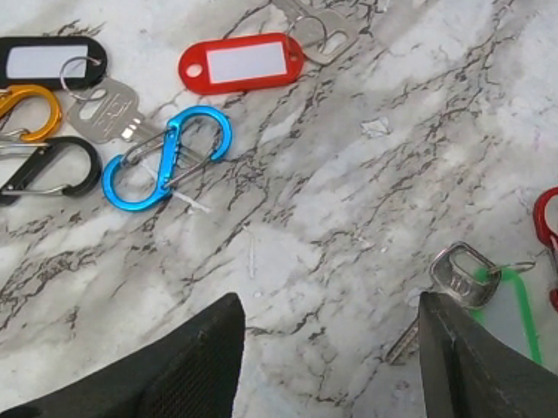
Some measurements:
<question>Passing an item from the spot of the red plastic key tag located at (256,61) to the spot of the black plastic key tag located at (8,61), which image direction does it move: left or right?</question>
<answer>left</answer>
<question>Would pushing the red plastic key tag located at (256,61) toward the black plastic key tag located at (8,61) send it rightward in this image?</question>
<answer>no</answer>
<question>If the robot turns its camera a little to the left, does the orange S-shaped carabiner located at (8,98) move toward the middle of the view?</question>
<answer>yes</answer>
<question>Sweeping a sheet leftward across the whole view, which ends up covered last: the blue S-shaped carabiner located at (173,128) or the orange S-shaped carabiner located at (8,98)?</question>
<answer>the orange S-shaped carabiner</answer>
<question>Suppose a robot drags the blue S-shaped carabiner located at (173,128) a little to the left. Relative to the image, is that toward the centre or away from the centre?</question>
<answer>away from the centre</answer>
